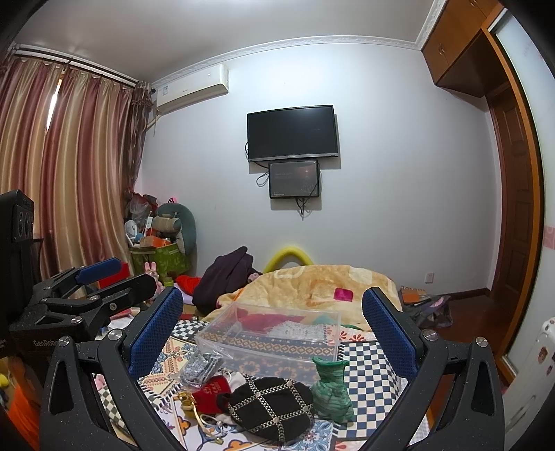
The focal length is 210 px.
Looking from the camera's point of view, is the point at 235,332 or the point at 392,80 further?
the point at 392,80

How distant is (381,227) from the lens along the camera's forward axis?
5.168ft

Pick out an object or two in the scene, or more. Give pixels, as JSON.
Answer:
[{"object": "chain grid", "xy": [272, 404]}, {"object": "clear plastic box", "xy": [271, 333]}]

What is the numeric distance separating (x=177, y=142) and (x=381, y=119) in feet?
6.363

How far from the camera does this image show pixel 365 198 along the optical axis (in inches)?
62.07

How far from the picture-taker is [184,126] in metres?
1.889

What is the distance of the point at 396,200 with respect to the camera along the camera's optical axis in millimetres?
1507

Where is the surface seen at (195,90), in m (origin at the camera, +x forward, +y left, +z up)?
(1.671, 0.734, 1.358)

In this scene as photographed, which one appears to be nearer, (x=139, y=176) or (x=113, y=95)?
(x=113, y=95)

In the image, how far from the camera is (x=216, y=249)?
1.969 meters

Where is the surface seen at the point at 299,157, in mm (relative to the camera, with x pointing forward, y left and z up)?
(1597, -224, 567)

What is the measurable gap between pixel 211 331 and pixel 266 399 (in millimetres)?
206

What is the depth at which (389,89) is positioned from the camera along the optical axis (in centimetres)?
135.8

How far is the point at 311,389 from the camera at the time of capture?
25.0cm

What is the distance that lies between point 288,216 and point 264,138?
677 millimetres

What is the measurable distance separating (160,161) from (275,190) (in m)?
1.341

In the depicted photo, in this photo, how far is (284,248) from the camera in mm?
1805

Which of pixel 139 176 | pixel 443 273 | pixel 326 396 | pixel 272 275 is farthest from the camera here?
pixel 139 176
